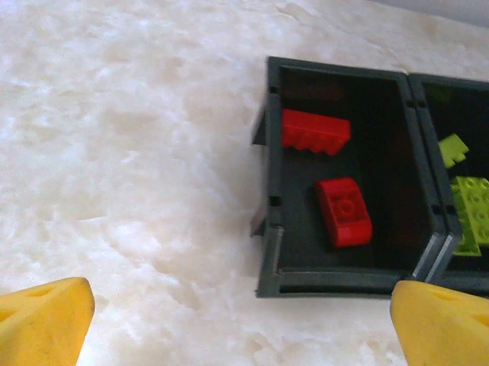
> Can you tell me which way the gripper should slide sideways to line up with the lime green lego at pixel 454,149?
Right
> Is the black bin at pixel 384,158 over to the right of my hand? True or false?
True
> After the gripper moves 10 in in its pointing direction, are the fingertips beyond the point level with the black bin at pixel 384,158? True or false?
True
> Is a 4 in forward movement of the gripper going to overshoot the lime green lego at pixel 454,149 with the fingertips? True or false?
False
